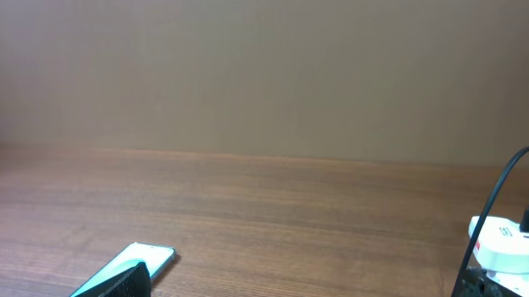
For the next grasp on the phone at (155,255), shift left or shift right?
left

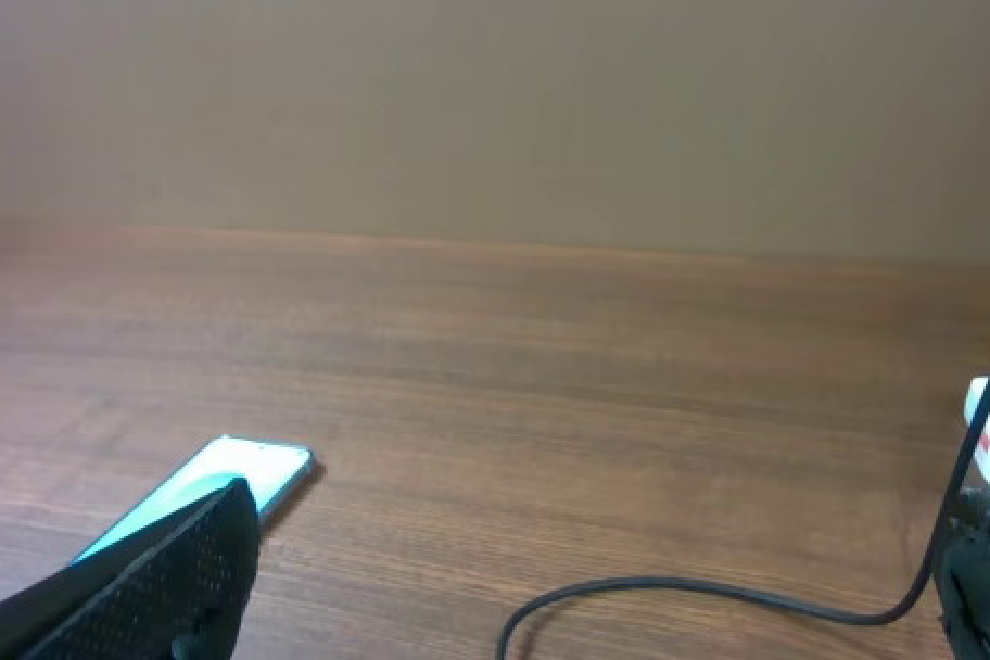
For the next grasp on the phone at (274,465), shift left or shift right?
left

